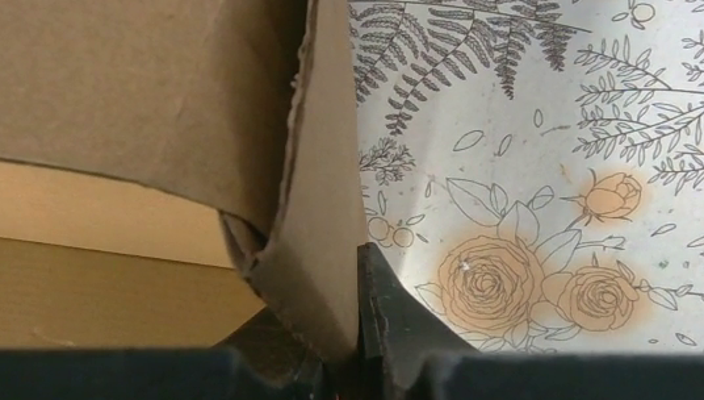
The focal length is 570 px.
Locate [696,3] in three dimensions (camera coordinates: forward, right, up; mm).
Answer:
(187, 116, 66)

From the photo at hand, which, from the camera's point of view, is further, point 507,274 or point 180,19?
point 507,274

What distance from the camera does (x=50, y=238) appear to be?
0.246m

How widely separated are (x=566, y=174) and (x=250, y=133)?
0.167m

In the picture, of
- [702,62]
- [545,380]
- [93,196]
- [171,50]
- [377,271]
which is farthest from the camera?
[93,196]

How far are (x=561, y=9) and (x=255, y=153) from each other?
165 mm

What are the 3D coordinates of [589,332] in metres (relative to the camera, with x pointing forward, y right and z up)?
(0.220, 0.092, -0.051)

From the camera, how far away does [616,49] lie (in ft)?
0.641

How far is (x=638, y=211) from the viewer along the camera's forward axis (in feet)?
0.677

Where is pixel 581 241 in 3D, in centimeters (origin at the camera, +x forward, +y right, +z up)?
(21.3, 8.6, -1.5)

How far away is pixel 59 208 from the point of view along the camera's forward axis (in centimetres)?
22.9

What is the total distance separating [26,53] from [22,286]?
0.210 m

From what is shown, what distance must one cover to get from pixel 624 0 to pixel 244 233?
0.584 ft

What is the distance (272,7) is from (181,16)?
0.49 inches

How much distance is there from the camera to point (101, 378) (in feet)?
0.108

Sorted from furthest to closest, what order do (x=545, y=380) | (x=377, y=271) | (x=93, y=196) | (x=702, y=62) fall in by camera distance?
(x=93, y=196)
(x=702, y=62)
(x=377, y=271)
(x=545, y=380)

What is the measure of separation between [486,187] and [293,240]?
157 mm

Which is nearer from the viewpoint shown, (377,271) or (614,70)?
(377,271)

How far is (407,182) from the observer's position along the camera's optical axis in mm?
223

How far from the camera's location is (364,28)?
21.3cm

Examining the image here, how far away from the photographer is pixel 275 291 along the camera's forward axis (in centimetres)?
7.0

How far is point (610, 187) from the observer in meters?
0.207
